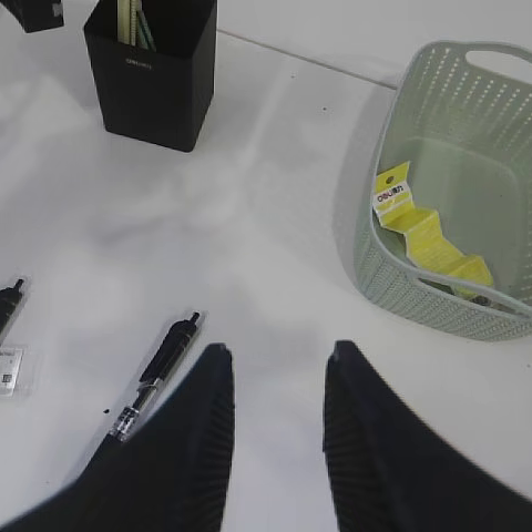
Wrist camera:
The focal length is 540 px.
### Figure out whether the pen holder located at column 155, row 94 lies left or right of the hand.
left

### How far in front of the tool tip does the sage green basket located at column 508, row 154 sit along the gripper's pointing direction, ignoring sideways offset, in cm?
36 centimetres

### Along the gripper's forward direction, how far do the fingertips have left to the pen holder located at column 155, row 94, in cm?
31 centimetres

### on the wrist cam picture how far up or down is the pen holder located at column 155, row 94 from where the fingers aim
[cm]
up: 1 centimetre

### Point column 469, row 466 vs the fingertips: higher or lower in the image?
lower

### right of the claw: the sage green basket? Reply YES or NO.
YES

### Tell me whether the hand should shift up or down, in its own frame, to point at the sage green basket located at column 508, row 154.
down

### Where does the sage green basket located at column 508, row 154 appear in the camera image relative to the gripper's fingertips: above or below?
above

